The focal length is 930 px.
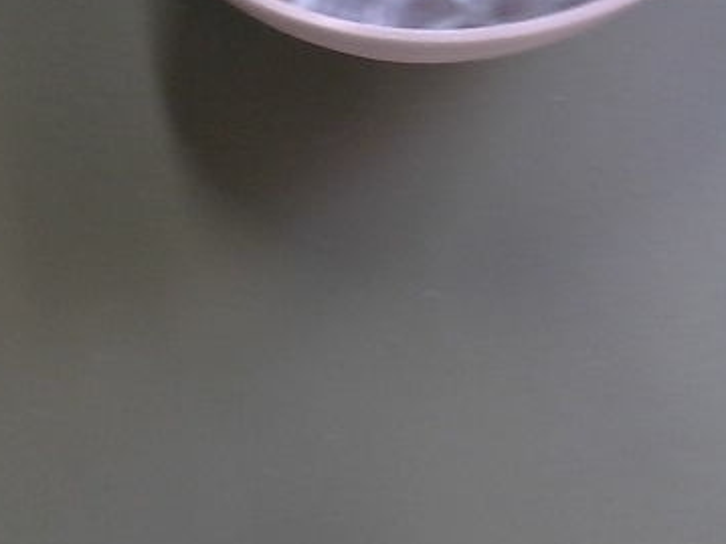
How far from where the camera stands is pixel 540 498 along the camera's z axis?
11.36 inches

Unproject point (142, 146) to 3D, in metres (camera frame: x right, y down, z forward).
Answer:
(-0.072, -0.041, 0.305)

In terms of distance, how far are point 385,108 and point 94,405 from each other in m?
0.133

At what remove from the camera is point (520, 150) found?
296mm

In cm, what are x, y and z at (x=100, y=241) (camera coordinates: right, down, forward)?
(-8.5, -1.0, 30.4)

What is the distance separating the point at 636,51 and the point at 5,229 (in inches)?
8.39

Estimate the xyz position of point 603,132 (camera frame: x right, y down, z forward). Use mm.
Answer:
(77, -44, 295)

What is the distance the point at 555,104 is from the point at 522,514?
128mm

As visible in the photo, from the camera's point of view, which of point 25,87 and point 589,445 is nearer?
point 589,445

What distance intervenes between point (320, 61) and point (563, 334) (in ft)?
0.384

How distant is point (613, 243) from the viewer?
0.292m

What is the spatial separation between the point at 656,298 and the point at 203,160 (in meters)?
0.150

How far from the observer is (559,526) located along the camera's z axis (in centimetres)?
28.8

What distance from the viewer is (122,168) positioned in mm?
305

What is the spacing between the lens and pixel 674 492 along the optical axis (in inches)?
11.26

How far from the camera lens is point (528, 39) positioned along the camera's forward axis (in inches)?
8.92

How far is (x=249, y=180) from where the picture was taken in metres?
0.302

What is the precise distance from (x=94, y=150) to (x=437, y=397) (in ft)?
0.451

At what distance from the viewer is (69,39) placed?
12.21 inches
